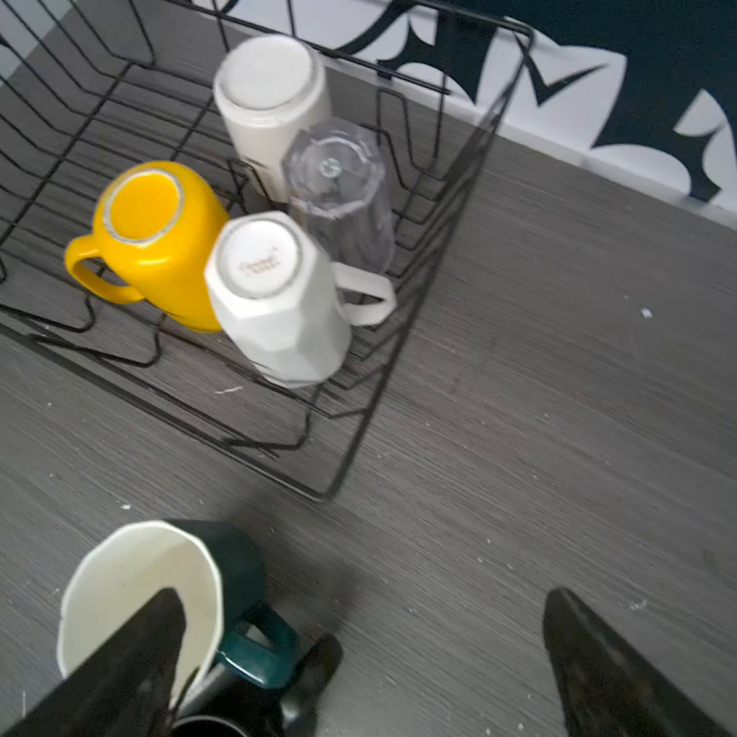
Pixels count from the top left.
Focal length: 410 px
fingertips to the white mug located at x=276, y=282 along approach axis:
15 centimeters
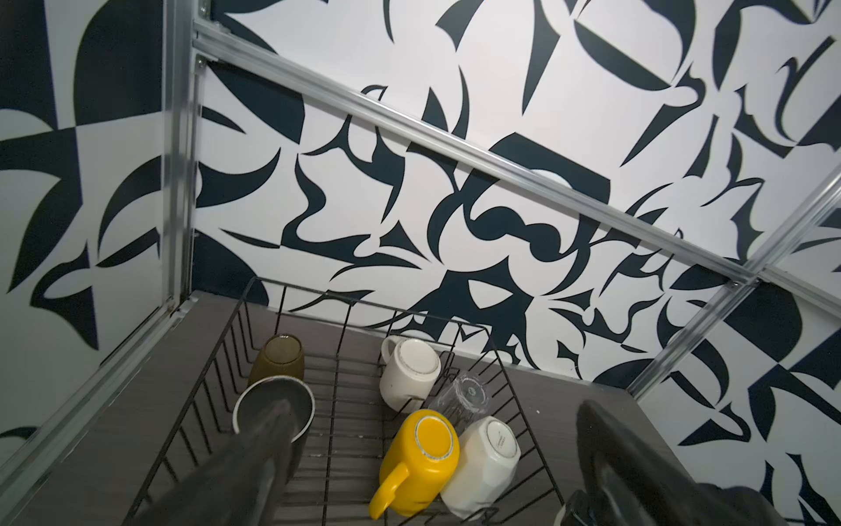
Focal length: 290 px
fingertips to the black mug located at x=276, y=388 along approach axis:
17 centimeters
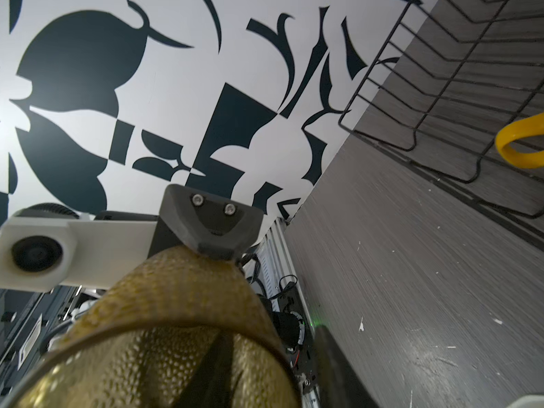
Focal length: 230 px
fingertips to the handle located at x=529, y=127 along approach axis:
12 centimeters
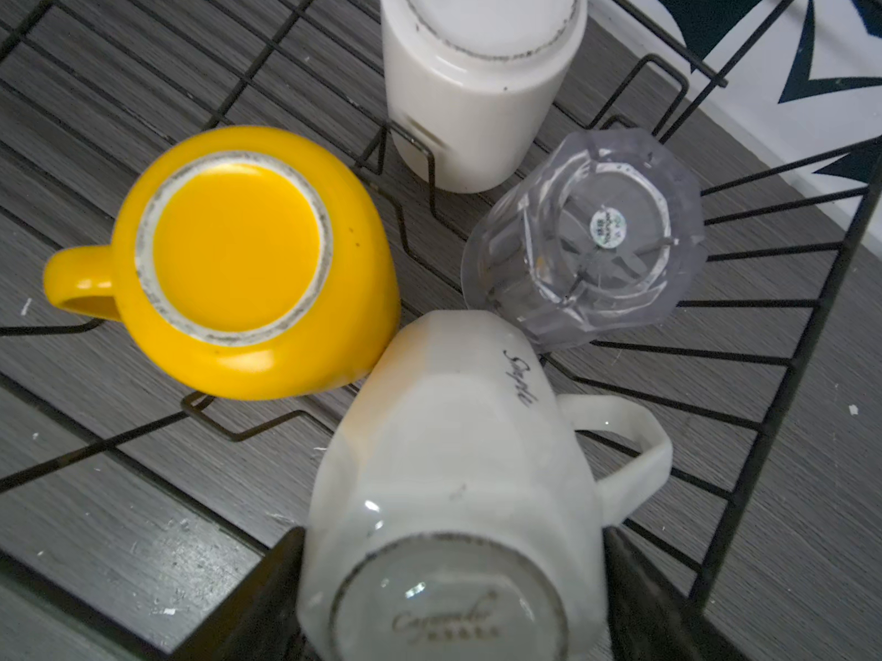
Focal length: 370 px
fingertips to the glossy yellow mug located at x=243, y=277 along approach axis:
3 centimeters
